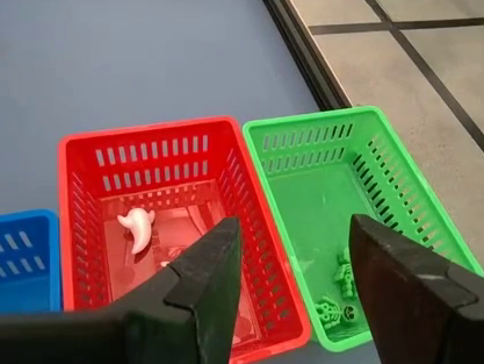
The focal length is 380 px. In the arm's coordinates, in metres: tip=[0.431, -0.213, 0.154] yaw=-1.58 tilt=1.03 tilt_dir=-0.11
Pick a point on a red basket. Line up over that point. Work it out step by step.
Red basket: at (172, 169)
Going straight down, the gripper lands at: (232, 359)
Gap right in the image ≈ -0.051 m
Gap up in the image ≈ 0.121 m
Image right, in the arm's axes = (cos(yaw), sin(yaw)) = (cos(-1.58), sin(-1.58)) = (-0.009, -1.000)
Image up, in the arm's axes = (-sin(yaw), cos(yaw)) = (1.000, -0.009)
Move = gap right · image right + gap up · image up = -0.051 · (-0.009, -1.000) + 0.121 · (1.000, -0.009) = (0.121, 0.050) m
Goal = tip + move = (0.431, -0.213) + (0.121, 0.050) = (0.552, -0.163) m
Length of the move = √(0.121² + 0.050²) = 0.131 m
Lined up before moving (within 0.02 m)? 0.131 ≥ 0.02, so no
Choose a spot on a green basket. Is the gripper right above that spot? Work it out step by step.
Green basket: at (337, 170)
Going straight down, the gripper lands at: (232, 359)
Gap right in the image ≈ 0.082 m
Gap up in the image ≈ 0.148 m
Image right, in the arm's axes = (cos(yaw), sin(yaw)) = (cos(-1.58), sin(-1.58)) = (-0.009, -1.000)
Image up, in the arm's axes = (-sin(yaw), cos(yaw)) = (1.000, -0.009)
Move = gap right · image right + gap up · image up = 0.082 · (-0.009, -1.000) + 0.148 · (1.000, -0.009) = (0.147, -0.083) m
Goal = tip + move = (0.431, -0.213) + (0.147, -0.083) = (0.578, -0.296) m
Length of the move = √(0.147² + (-0.083)²) = 0.169 m
Lined up (within 0.02 m)? 0.169 ≥ 0.02, so no
